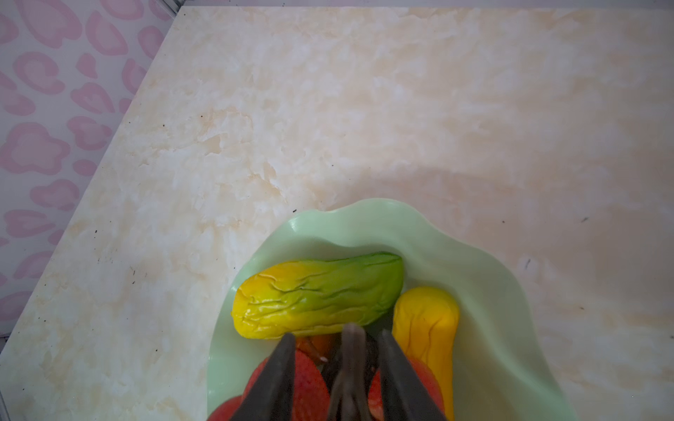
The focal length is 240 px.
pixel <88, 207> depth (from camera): 415 millimetres
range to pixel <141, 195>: 368 millimetres
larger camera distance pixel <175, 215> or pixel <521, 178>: pixel <175, 215>
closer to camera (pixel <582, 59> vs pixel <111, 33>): pixel <582, 59>
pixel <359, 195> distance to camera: 237 millimetres
